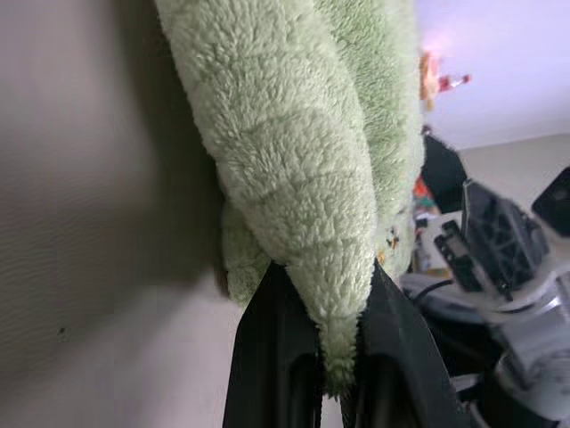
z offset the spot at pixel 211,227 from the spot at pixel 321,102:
3.6 centimetres
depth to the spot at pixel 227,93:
6.4 centimetres
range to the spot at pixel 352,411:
6.4 centimetres
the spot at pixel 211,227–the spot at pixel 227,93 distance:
4.8 centimetres
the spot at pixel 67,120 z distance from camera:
6.5 centimetres
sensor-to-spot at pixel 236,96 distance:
6.4 centimetres
